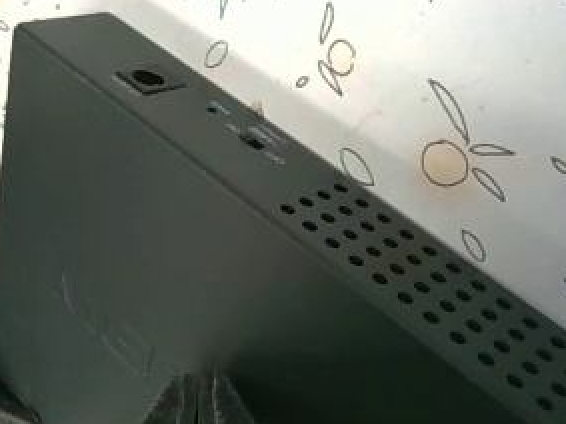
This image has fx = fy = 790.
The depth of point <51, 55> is 154 mm.
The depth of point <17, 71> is 163 mm.
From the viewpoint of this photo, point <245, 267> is 134 mm away.
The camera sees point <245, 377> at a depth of 140 mm.
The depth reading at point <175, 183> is 140 mm.
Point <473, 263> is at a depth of 137 mm.
